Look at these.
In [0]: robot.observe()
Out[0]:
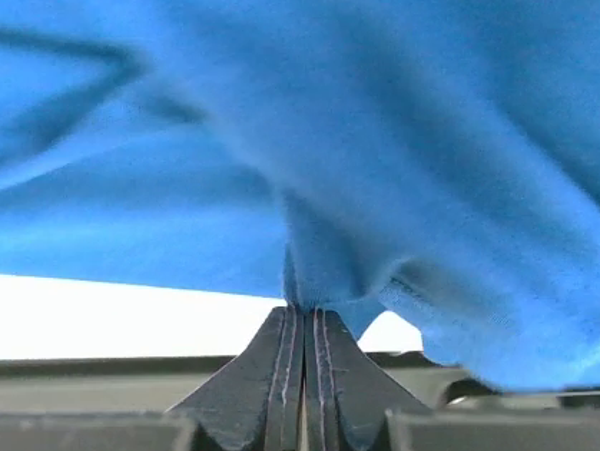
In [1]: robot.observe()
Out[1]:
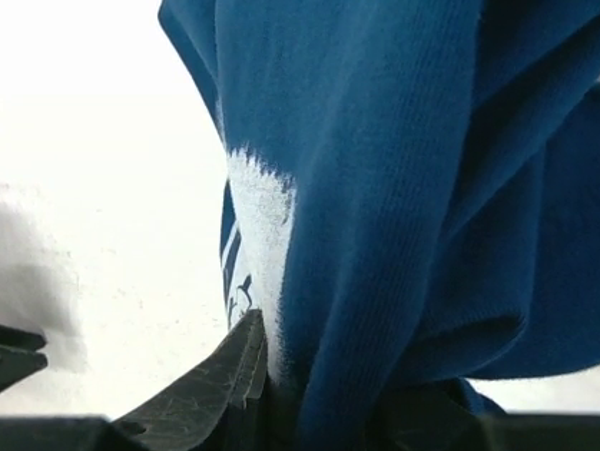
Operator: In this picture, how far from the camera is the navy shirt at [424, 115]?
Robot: 0.079 m
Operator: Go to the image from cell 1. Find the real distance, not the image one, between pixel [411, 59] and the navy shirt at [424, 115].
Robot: 0.008 m
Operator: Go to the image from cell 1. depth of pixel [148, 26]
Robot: 0.385 m
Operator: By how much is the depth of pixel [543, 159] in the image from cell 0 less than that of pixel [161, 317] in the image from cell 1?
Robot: 0.312 m
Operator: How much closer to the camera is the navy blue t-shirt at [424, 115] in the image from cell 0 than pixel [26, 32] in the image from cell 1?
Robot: 0.286 m
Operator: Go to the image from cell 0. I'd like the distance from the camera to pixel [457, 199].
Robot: 0.152 m
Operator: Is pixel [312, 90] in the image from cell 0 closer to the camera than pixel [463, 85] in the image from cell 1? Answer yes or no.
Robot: no
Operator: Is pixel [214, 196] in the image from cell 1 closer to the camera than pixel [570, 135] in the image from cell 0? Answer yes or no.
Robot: no
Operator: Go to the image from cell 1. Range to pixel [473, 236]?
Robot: 0.112 m
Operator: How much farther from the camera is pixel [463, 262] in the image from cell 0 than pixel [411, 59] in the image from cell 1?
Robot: 0.079 m
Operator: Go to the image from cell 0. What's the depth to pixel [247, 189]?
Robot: 0.160 m
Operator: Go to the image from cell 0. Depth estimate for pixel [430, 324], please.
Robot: 0.177 m
